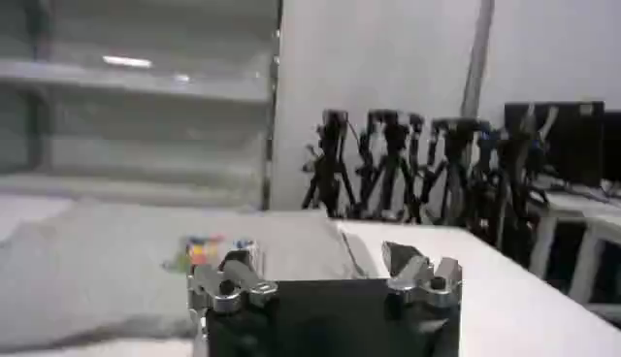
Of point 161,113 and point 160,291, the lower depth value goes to point 160,291.
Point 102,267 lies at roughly 0.44 meters from the camera.
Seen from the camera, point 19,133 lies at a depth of 1.20 meters.
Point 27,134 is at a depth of 1.24 meters.
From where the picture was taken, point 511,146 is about 1.40 meters away.
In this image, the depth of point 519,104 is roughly 1.76 meters.
